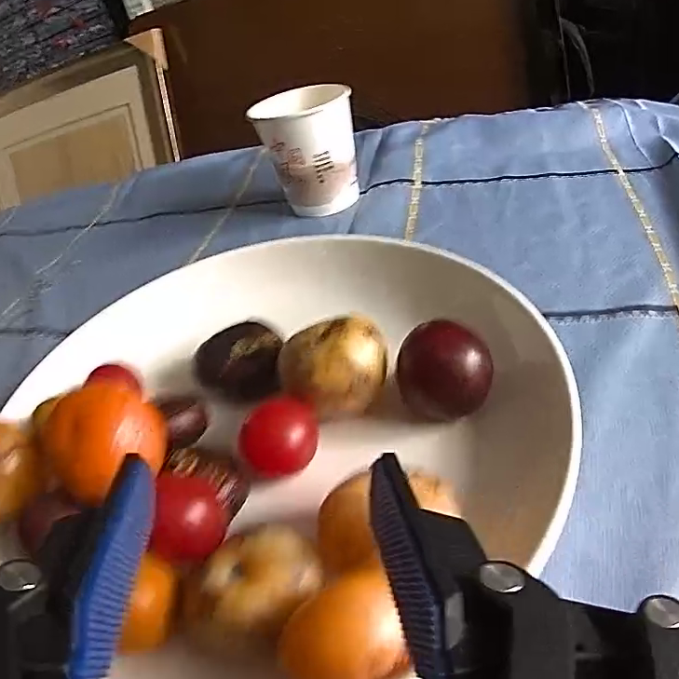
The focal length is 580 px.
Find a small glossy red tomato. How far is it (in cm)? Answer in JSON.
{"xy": [278, 438], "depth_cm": 21.1}
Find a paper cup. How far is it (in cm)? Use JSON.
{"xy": [304, 127], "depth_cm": 36.9}
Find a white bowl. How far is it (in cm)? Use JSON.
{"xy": [510, 459], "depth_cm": 18.9}
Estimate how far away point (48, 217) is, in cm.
59.1
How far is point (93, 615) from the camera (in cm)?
7.3
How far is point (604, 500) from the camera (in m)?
0.178
